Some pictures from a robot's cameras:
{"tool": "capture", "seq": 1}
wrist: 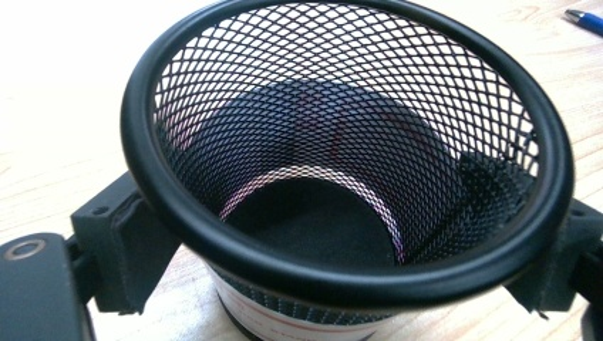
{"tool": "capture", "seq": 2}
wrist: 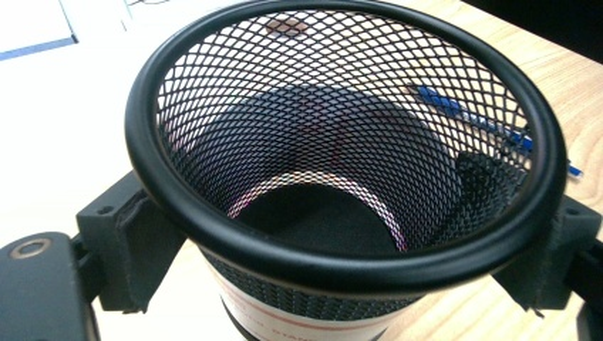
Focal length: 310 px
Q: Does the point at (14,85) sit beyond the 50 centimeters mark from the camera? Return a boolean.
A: False
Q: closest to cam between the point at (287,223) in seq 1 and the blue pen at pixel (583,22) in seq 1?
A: The point at (287,223) in seq 1.
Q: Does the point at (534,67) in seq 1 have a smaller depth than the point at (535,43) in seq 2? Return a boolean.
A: True
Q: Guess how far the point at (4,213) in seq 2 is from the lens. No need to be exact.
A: 20 centimeters.
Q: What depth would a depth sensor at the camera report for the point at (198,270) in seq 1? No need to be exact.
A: 14 centimeters.
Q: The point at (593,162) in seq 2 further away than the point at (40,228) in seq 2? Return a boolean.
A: True
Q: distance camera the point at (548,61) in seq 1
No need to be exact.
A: 26 centimeters.
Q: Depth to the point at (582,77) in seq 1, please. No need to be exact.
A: 25 centimeters.
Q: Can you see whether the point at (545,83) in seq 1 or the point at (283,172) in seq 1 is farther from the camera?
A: The point at (545,83) in seq 1.
